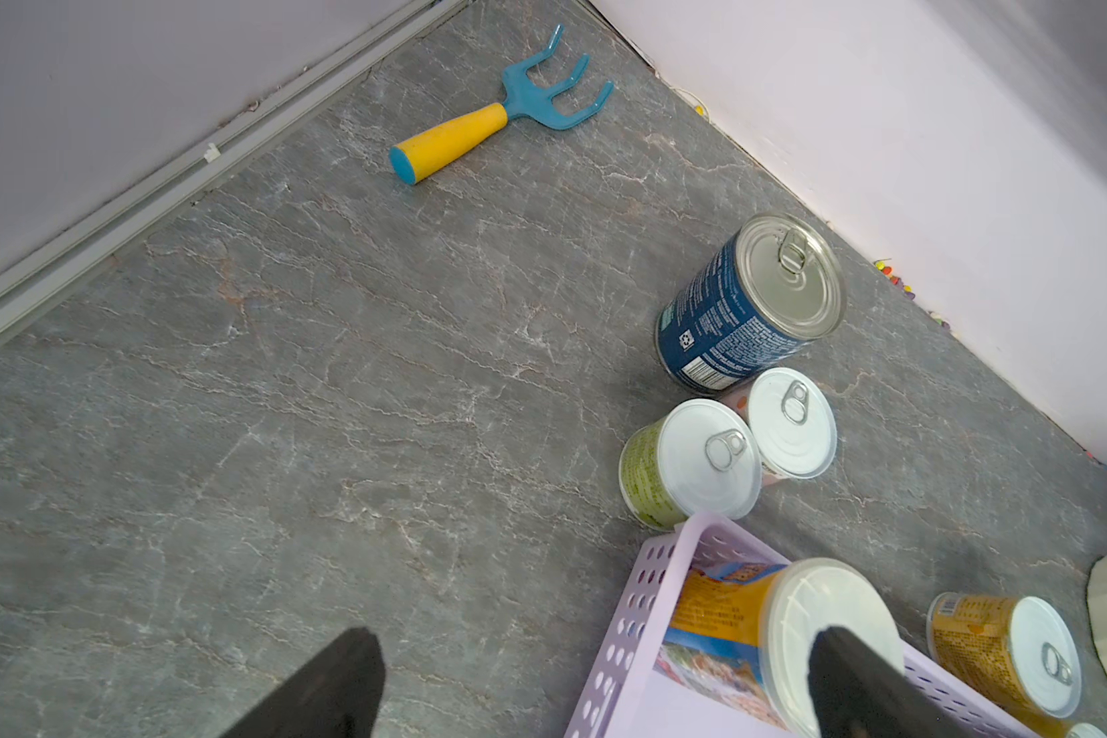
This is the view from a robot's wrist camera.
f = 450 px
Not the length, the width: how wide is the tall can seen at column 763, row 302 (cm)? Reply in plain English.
Maybe 7.6 centimeters.
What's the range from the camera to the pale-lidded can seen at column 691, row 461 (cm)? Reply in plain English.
I'd say 27.9 centimeters.
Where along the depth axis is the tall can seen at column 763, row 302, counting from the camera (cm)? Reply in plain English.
Roughly 27.2 centimeters from the viewpoint.
